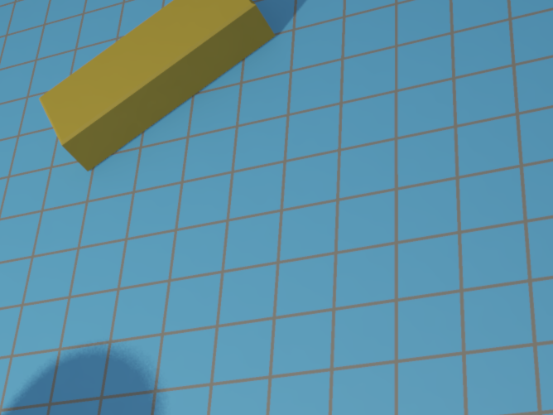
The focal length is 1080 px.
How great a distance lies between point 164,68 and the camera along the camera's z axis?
0.544 m

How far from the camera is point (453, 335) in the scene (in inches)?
16.95

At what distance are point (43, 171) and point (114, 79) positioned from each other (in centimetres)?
6.9

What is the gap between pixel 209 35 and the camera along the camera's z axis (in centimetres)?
54.3

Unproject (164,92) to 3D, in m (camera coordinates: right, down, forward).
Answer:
(-0.057, -0.059, 0.553)

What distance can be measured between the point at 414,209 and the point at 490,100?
2.44 inches

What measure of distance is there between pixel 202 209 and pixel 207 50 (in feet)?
0.279

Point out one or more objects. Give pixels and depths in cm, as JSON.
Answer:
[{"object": "block", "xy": [155, 68], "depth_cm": 54.6}]

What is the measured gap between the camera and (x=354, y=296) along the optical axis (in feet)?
1.505

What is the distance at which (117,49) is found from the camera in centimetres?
56.7

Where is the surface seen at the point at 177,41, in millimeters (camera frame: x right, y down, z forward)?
(-50, -85, 550)

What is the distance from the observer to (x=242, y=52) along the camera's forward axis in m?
0.559

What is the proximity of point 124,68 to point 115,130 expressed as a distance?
32 mm

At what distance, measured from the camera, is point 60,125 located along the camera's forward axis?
0.553 metres

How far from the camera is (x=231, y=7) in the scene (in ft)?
1.793
